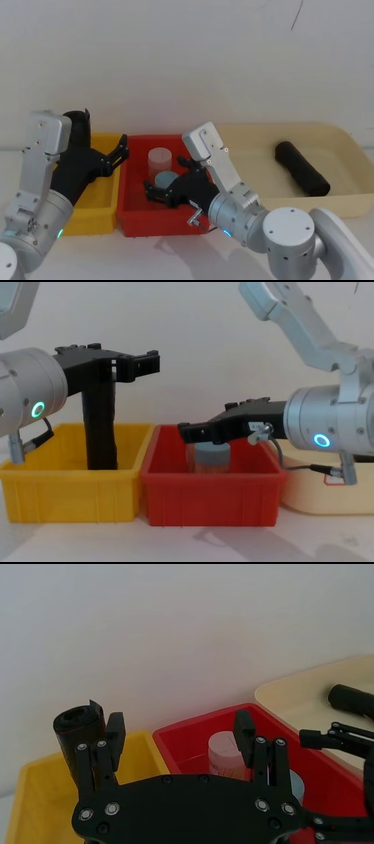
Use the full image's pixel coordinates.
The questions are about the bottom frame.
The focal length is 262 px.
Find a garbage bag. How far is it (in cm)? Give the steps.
Location: (358, 702)
Endpoints: (354, 713), (362, 691)
Span in the image = √((362 − 354)² + (713 − 691)²) = 23 px
Actual span ≈ 4.4 cm
Depth = focal length × actual span ÷ span in the image = 262 × 4.4 ÷ 23 = 50.1 cm
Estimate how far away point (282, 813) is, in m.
0.098
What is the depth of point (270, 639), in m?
0.450
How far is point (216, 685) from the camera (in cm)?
44.5
